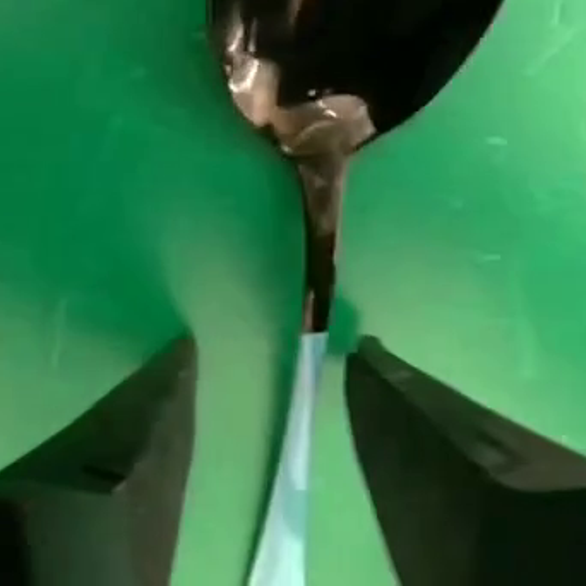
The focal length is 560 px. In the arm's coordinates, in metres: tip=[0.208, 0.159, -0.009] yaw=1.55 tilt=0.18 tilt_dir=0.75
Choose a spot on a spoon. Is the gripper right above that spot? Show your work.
Spoon: pixel (317, 227)
Where the gripper would land: (280, 354)
Offset right in the image: about 0.003 m
Offset up in the image: about 0.031 m
Image right, in the arm's axes = (cos(yaw), sin(yaw)) = (cos(1.55), sin(1.55)) = (0.021, 1.000)
Image up, in the arm's axes = (-sin(yaw), cos(yaw)) = (-1.000, 0.021)
Move = offset right * image right + offset up * image up = 0.003 * (0.021, 1.000) + 0.031 * (-1.000, 0.021) = (-0.031, 0.004) m
Target = tip + move = (0.208, 0.159) + (-0.031, 0.004) = (0.177, 0.163) m
Length of the move = sqrt((-0.031)^2 + 0.004^2) = 0.031 m
Lined up (within 0.02 m)? 0.031 >= 0.02, so no
